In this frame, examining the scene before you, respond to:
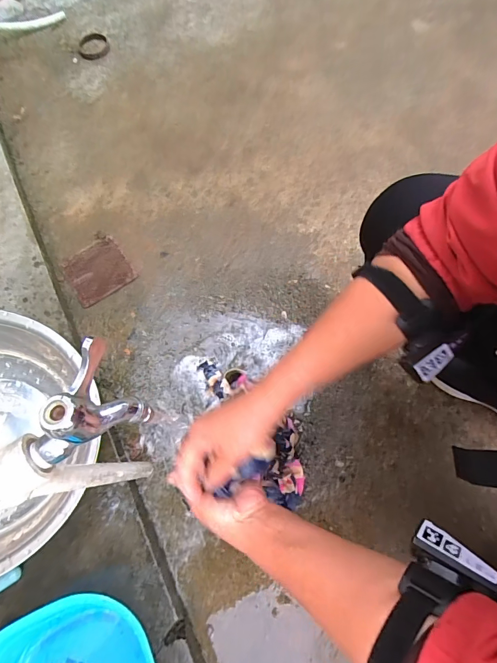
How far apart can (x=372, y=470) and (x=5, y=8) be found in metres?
1.448

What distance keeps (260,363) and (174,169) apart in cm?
49.6

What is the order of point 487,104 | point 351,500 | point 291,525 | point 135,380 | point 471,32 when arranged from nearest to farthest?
point 291,525
point 351,500
point 135,380
point 487,104
point 471,32

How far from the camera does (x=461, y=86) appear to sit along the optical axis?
0.881 meters

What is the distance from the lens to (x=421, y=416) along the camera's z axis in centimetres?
64.5

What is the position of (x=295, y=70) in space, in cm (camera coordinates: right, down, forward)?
(11.5, -64.2, 89.9)

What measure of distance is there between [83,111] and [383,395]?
945 mm

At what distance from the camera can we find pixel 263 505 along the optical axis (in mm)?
400

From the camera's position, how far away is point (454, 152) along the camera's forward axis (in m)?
0.821

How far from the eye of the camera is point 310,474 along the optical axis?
0.631 metres

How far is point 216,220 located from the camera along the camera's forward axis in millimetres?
791

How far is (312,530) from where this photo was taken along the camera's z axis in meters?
0.362

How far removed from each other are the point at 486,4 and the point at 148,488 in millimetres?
1398

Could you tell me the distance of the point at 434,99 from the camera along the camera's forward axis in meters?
0.877

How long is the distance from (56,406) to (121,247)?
0.602 m

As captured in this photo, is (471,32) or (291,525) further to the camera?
(471,32)

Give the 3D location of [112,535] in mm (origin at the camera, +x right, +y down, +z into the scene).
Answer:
(-204, 308, 551)

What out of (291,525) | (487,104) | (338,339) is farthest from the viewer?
(487,104)

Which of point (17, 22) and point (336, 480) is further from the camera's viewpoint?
point (17, 22)

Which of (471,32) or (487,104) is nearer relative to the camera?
(487,104)

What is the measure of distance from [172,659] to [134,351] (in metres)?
0.476

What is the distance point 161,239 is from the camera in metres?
0.785

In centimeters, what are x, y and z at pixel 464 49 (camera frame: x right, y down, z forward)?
(53.5, -69.7, 90.4)
